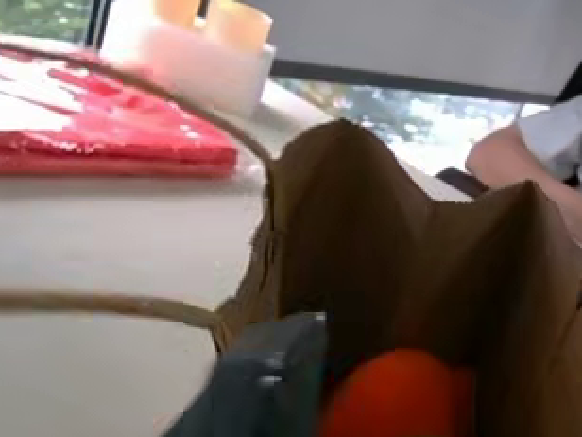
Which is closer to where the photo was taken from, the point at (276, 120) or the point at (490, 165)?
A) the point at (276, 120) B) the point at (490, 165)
A
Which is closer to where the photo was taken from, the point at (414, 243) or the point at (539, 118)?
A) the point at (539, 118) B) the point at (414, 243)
B
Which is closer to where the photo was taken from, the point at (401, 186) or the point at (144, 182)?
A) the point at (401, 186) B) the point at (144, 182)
A
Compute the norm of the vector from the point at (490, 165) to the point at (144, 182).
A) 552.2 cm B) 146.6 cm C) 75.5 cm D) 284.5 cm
C
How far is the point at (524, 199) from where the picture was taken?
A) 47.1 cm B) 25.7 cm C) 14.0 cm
B
